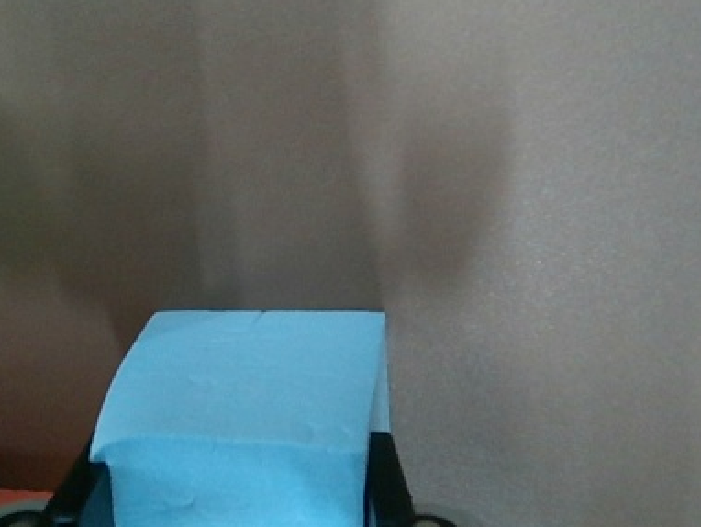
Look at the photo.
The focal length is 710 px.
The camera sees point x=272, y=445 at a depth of 12.8cm.
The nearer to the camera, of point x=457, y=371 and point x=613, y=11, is point x=613, y=11.
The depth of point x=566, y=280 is 17.7cm.
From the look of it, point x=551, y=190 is 16.9cm from the camera.
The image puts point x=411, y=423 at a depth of 19.4cm.
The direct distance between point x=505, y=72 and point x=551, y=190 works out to 3.0cm.
